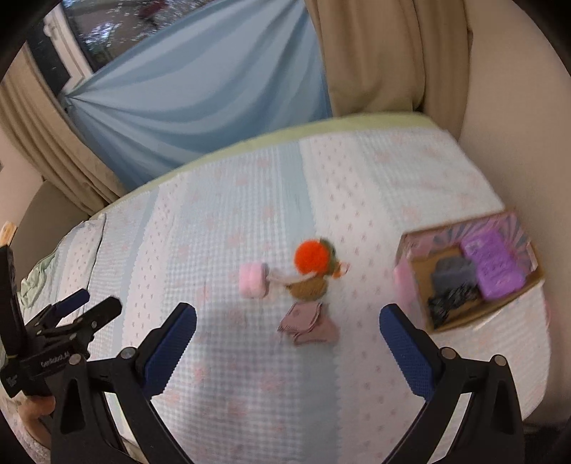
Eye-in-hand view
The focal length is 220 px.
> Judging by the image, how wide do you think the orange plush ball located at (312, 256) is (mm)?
69 mm
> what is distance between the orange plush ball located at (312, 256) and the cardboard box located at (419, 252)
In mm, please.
205 mm
